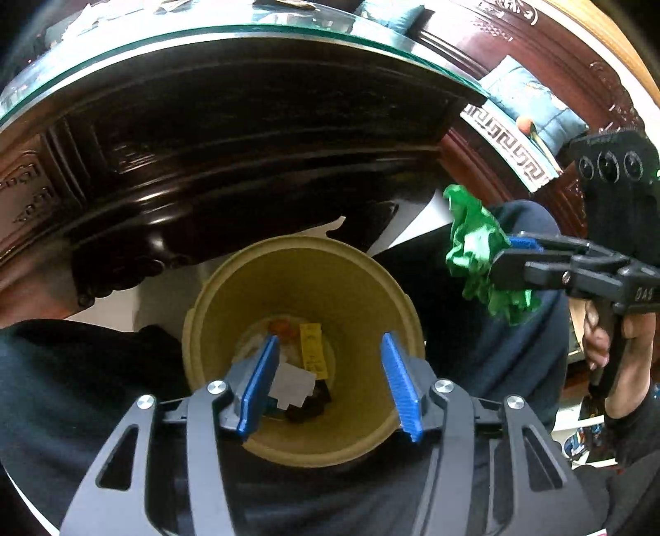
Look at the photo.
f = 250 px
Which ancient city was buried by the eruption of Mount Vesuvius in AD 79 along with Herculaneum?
Pompeii was buried along with Herculaneum in that eruption.

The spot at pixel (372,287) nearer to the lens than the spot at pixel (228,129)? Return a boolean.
False

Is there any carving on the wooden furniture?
Yes, the dark wooden furniture has carved decoration.

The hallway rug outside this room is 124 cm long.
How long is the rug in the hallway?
The hallway rug is 124 cm long.

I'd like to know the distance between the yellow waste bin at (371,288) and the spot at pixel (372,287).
Approximately 0.4cm

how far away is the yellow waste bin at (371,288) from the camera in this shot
Approximately 36.9cm

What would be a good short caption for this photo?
Gripper holding a green wrapper near a bin

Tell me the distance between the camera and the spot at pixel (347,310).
Approximately 44.1cm

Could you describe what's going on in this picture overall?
Someone sits with a round yellowish-brown bin between their legs, beside a dark carved wooden table with a glass top. Two grippers with blue pads are in view, and the one on the right holds a crumpled green wrapper near the bin. Carved wooden seating with light blue cushions is in the background.

